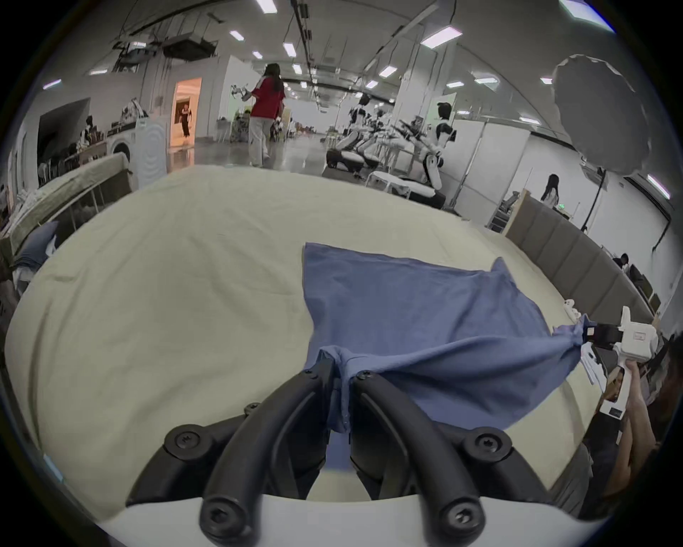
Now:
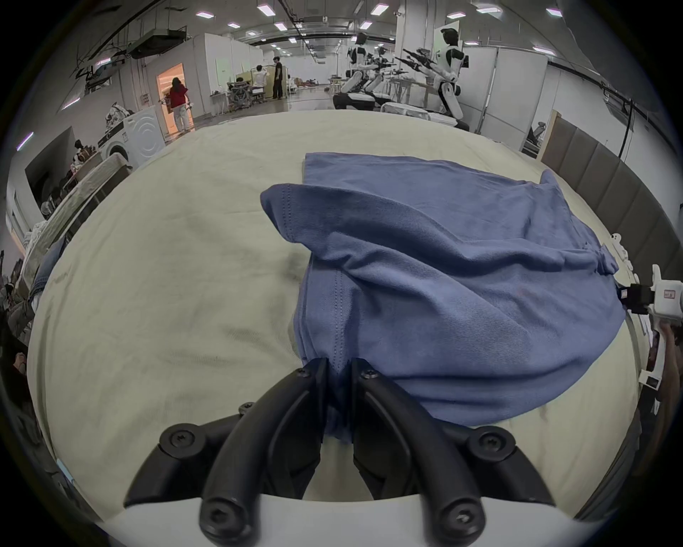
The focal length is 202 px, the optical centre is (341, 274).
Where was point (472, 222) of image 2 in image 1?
[418, 317]
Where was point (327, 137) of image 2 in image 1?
[321, 222]
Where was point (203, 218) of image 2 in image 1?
[226, 287]
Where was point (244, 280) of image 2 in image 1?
[267, 348]
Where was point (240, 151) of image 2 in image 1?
[249, 218]
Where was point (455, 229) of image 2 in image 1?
[404, 324]
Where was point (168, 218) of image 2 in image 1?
[191, 274]
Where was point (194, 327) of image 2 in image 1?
[233, 374]
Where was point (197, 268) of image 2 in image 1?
[228, 331]
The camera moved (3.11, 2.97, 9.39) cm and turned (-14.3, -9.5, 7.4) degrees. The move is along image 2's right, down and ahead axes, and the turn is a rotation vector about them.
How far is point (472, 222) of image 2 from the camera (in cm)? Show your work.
Same point in image 1: (418, 317)
Lens distortion: too large to triangulate
Depth ≈ 17.5 cm
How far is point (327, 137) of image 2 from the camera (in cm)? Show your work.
Same point in image 1: (321, 222)
Lens distortion: too large to triangulate
Depth ≈ 33.6 cm
